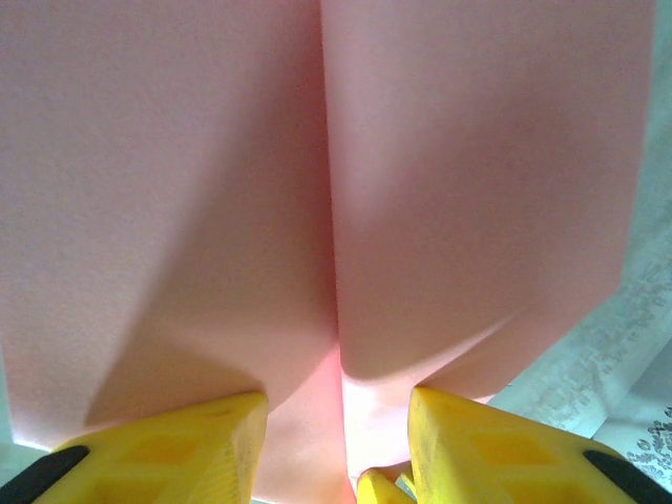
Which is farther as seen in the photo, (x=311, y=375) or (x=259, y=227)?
(x=311, y=375)

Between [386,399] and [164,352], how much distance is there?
0.058 m

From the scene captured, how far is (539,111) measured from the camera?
0.291 feet

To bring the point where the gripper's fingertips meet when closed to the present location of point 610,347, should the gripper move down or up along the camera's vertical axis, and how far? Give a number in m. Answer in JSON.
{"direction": "down", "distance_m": 0.031}

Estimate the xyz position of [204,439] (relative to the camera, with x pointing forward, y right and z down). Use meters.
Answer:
(0.067, -0.020, 0.030)

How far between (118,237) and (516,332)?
107 millimetres

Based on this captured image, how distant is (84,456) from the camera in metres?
0.061

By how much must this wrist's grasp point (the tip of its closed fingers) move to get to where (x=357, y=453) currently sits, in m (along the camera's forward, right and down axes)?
(0.027, 0.007, 0.024)

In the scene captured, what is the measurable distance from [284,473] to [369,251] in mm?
69

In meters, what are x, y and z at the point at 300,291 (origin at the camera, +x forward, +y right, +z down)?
(0.082, -0.006, 0.007)

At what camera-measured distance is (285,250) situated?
76mm

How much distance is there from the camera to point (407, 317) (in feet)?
0.309

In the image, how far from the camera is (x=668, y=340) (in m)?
0.487

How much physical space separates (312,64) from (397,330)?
5.9 cm

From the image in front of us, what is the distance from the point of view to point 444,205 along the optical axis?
0.086 m

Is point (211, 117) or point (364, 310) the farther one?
point (364, 310)

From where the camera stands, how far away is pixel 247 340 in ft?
0.263

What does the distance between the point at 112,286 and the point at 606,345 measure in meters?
0.320

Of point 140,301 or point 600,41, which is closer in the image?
point 140,301

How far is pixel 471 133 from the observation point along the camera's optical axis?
8.2 centimetres

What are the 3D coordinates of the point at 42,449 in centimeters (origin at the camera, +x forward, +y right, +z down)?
(7.0, -4.9, 3.3)

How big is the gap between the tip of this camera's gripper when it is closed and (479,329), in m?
0.043

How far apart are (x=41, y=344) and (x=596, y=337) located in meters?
0.284

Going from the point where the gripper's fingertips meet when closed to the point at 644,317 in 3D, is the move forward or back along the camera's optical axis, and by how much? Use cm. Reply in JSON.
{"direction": "forward", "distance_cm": 21.8}

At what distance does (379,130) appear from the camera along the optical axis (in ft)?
0.234
